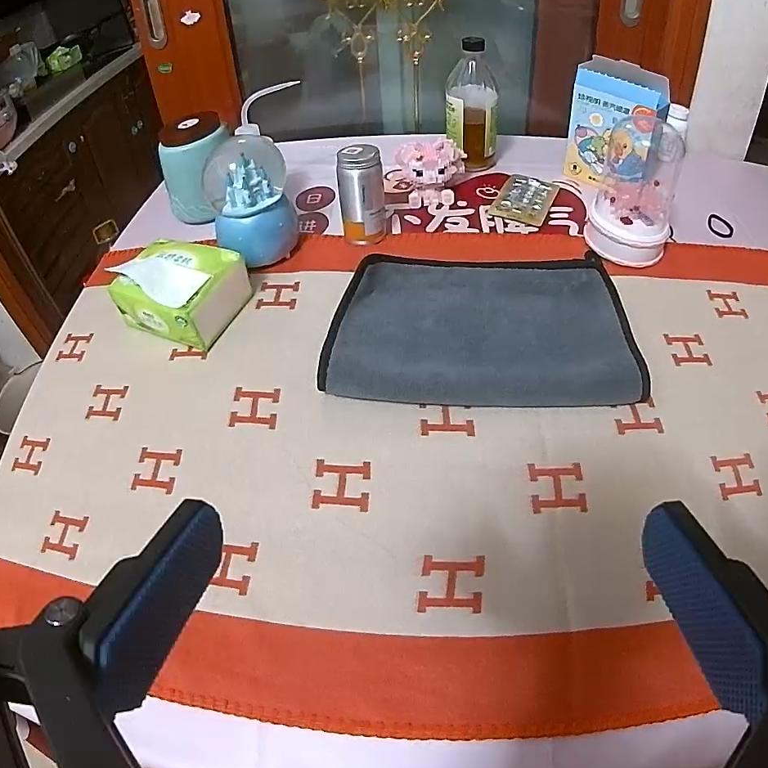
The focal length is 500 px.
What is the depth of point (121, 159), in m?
1.563
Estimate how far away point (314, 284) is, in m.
0.546
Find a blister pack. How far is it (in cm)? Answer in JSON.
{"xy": [525, 198], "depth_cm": 64.5}
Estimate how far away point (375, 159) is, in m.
0.519
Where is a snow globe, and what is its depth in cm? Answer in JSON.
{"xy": [255, 210], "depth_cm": 51.9}
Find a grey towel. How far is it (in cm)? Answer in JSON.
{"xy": [484, 333], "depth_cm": 48.5}
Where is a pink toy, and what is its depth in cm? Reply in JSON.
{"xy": [427, 161], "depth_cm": 60.0}
